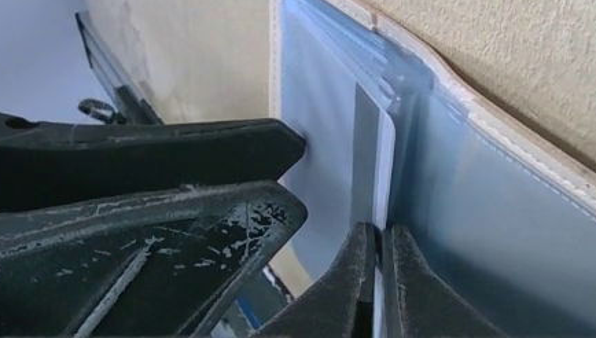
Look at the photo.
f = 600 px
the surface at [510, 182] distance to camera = 4 inches
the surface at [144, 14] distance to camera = 16 inches
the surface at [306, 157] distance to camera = 7 inches
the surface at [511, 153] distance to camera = 4 inches
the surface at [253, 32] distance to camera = 9 inches
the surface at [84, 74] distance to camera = 29 inches
